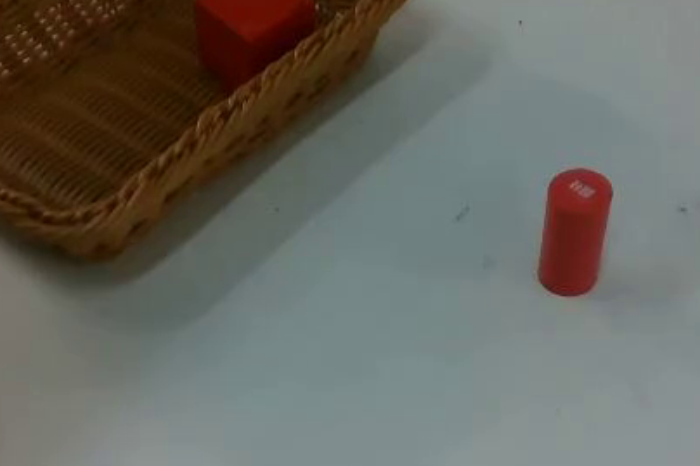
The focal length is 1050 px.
### If the basket @ (59, 101) were pushed to the left in the image, would it end up nearer the photo's centre?
(1) no
(2) yes
(1) no

### Suppose the image were accidentally flipped horizontally. Would the red cube @ (255, 14) then show up to the left or right of the red cylinder @ (579, 196)?
(1) right
(2) left
(1) right

### If only a small patch of counter is free, is the basket @ (59, 101) the worse one to put there rather than the red cylinder @ (579, 196)?
(1) yes
(2) no
(1) yes

### Would a sticker reading 'bigger of the pair' be misplaced if it went on the basket @ (59, 101) rather than the red cylinder @ (579, 196)?
(1) yes
(2) no
(2) no

### From the camera's view, does putting your hand on the right side of the red cylinder @ (579, 196) and pushing move the red cylinder @ (579, 196) toward the red cube @ (255, 14)?
(1) yes
(2) no
(1) yes

### With y measured upward from the image's bottom edge, which of the red cylinder @ (579, 196) or the red cube @ (255, 14) comes first when sorting by y descending?
(1) the red cylinder
(2) the red cube
(2) the red cube

